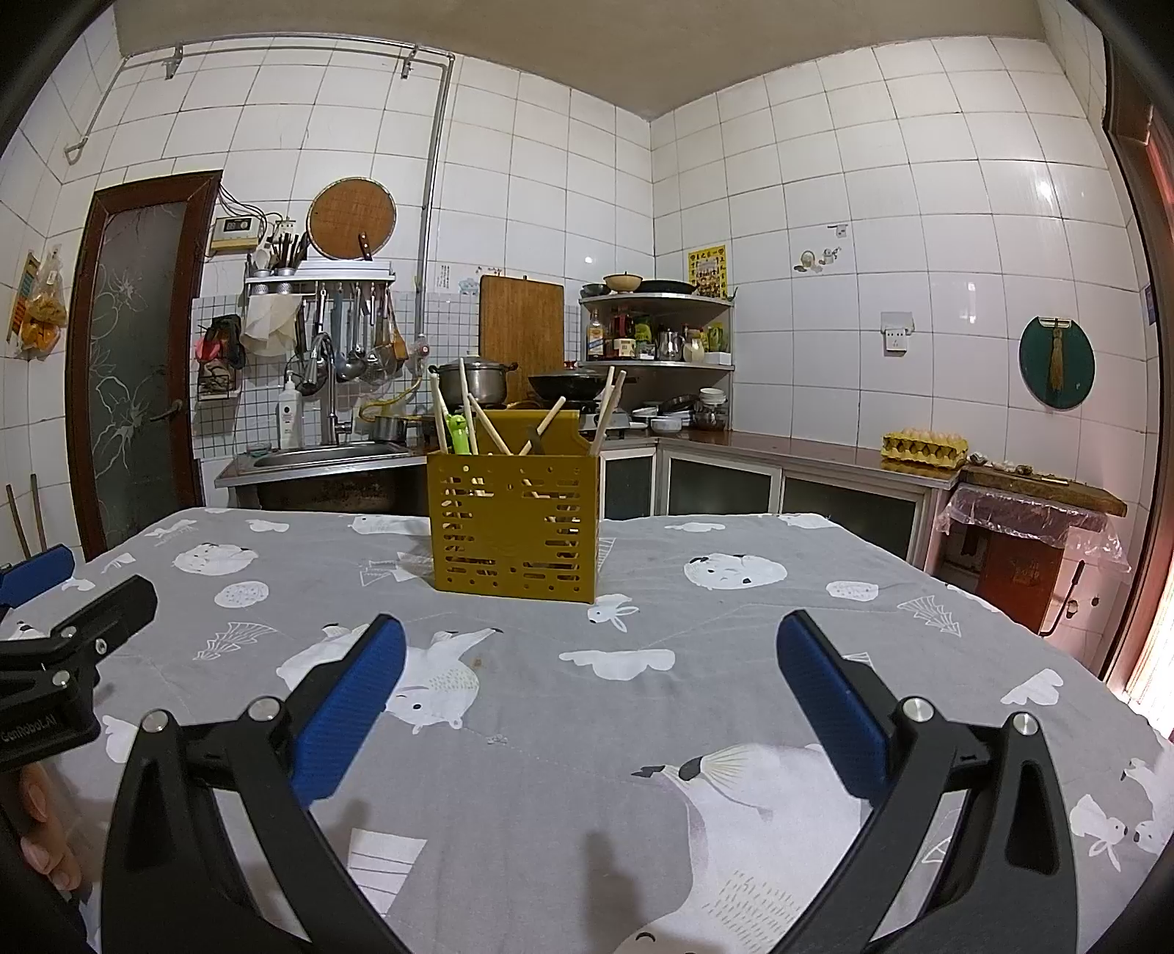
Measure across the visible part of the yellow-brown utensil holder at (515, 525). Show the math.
Physical span ~ 15.3 cm
Opposite edges: (429, 504), (598, 508)
Apparent span = sqrt((598 - 429)**2 + (508 - 504)**2) = 169 px
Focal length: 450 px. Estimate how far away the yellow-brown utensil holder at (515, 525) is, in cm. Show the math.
Distance from the camera = focal length * physical span / apparent span = 450 * 15.3 / 169 = 40.7 cm
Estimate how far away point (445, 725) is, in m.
0.226
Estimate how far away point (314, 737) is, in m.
0.061
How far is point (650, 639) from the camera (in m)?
0.333
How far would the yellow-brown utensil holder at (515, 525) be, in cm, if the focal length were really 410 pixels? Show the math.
Distance from the camera = focal length * physical span / apparent span = 410 * 15.3 / 169 = 37.1 cm
